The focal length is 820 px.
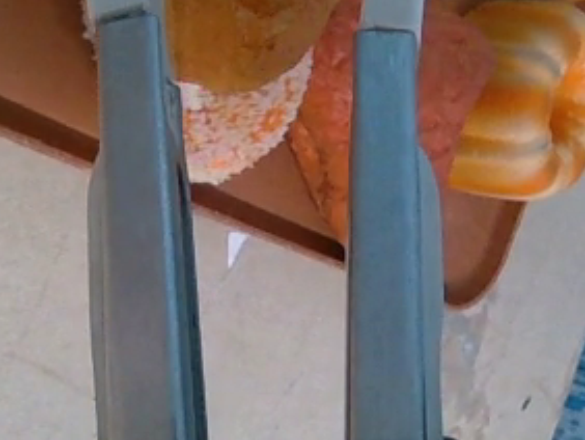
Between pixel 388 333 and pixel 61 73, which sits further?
pixel 61 73

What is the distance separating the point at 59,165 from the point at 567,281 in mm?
363

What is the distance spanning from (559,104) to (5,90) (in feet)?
0.817

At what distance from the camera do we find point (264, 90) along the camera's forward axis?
20.9 cm

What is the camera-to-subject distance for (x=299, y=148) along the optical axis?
287 millimetres

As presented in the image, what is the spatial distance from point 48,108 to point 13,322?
64mm

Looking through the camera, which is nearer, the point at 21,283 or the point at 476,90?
the point at 21,283

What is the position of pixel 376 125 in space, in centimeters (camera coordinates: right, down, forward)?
(0.9, -1.0, 8.6)

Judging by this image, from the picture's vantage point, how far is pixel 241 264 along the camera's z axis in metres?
0.300

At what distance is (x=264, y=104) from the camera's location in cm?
21.5

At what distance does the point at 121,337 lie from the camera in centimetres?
7.9

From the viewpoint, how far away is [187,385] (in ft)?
0.257

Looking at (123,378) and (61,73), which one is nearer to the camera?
(123,378)

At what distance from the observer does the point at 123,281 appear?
80 millimetres

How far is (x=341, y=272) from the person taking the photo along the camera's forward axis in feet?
1.126

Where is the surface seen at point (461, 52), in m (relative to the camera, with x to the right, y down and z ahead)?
(0.059, -0.059, 0.286)

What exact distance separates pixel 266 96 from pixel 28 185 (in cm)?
7.5

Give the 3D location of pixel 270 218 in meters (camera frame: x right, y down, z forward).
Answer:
(-0.008, -0.001, 0.300)

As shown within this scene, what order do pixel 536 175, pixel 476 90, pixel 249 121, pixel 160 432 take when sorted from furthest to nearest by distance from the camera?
pixel 536 175, pixel 476 90, pixel 249 121, pixel 160 432

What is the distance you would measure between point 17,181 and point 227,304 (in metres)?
0.099

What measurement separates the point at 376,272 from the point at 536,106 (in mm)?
266

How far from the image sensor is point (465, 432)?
0.457 m

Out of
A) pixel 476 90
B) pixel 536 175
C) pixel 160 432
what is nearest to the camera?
pixel 160 432
